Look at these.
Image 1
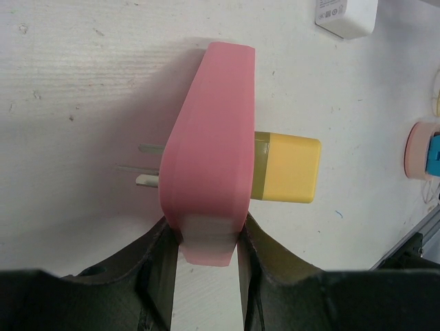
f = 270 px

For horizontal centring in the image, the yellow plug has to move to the left.
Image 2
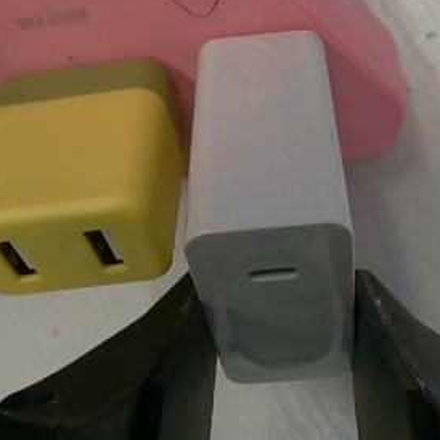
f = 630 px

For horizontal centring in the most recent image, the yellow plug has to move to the right.
